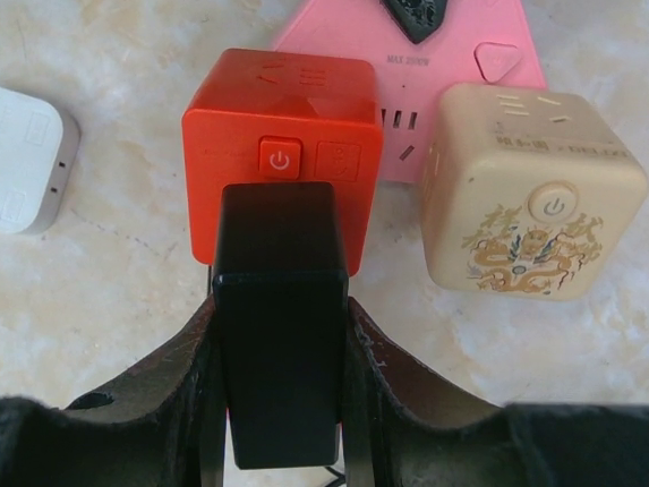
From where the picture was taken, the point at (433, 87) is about 7.7 in away.
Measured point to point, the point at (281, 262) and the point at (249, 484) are 6.7 in apart.
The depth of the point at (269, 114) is 5.3 in.
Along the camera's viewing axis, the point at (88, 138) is 9.2 in out.
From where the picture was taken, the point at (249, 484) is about 9.3 in away.
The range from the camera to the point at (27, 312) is 9.2 in.
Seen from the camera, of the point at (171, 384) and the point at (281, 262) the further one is the point at (281, 262).
